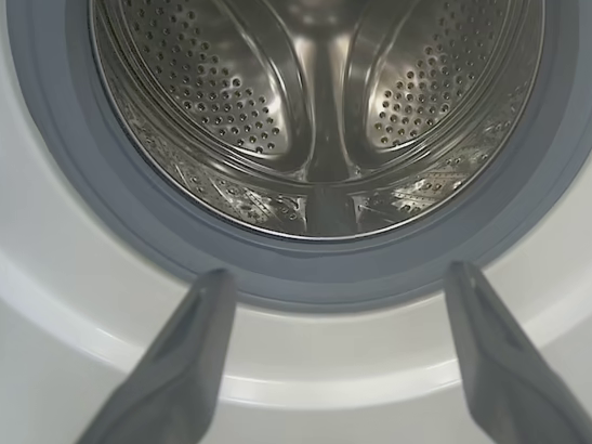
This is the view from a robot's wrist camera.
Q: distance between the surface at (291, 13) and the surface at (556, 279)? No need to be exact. About 0.40 metres, straight-line.
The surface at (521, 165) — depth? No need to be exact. About 0.32 metres from the camera.
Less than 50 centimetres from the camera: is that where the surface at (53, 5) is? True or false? true
